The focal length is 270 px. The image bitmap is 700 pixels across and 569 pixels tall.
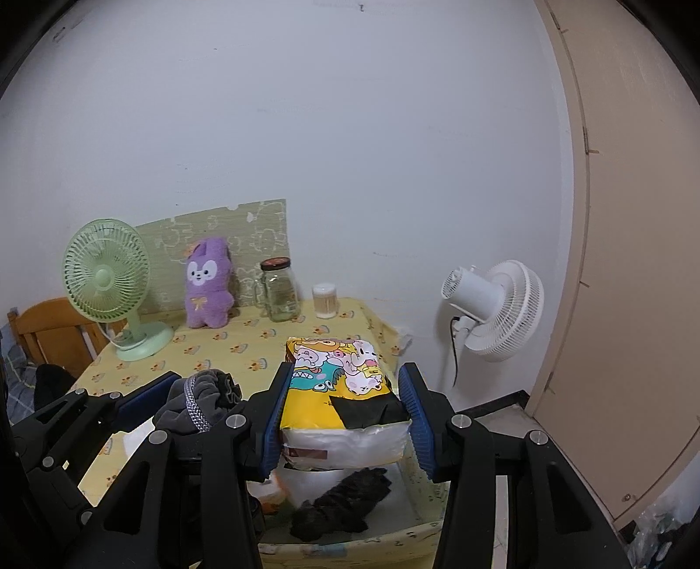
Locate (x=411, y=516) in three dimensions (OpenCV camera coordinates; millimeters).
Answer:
(60, 204, 191)

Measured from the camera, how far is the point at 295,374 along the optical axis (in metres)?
0.110

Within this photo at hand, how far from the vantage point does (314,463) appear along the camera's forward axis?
0.088m

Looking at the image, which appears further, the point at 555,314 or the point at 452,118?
the point at 555,314

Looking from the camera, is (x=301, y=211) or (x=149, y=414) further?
(x=301, y=211)

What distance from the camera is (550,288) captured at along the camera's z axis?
0.889 meters

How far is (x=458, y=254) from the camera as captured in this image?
773 mm

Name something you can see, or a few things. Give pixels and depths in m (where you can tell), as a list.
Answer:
- beige door (635, 262)
- plain white wall (350, 131): 0.597 m
- white fan (499, 306): 0.621 m

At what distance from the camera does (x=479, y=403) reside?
1075mm

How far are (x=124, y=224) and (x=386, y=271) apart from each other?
0.670 m

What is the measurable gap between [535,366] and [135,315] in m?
1.545

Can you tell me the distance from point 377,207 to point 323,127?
0.849ft

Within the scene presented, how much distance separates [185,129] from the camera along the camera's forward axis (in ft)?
1.675

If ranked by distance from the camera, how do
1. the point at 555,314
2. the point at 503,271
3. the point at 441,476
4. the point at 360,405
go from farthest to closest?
the point at 555,314 > the point at 503,271 > the point at 360,405 > the point at 441,476

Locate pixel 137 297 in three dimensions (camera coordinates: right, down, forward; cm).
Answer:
(-44.7, -0.8, 44.6)

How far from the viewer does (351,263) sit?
2.406 feet

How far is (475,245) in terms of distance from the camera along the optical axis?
2.531 feet

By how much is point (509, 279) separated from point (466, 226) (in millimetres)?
218
